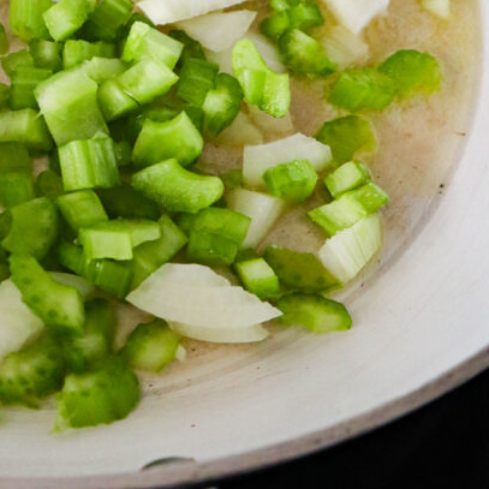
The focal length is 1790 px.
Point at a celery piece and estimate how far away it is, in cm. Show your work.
Pixel: (177, 186)
Endpoints: (132, 177), (220, 196)
Apparent size = √((220 - 132)² + (196 - 177)²) = 90 px
Physical size ≈ 1.9 cm
Distance from the camera = focal length × physical size / apparent size = 1790 × 1.9 / 90 = 37.8 cm
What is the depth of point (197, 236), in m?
0.367
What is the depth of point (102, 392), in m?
0.344
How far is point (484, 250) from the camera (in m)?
0.366
